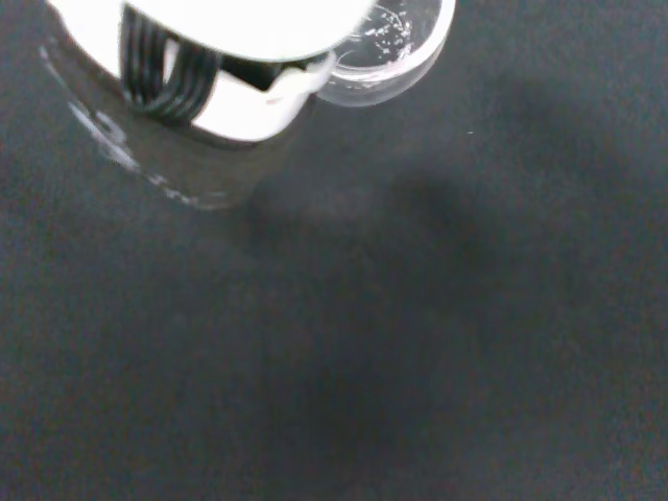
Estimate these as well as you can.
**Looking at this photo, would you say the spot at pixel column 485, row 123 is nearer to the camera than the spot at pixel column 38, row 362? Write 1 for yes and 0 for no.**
0

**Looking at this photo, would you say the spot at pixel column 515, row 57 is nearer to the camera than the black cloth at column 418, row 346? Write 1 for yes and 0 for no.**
0

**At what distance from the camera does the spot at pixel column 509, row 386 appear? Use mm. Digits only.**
177

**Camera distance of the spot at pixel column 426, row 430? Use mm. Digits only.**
168

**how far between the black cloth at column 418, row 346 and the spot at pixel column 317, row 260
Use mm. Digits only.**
37

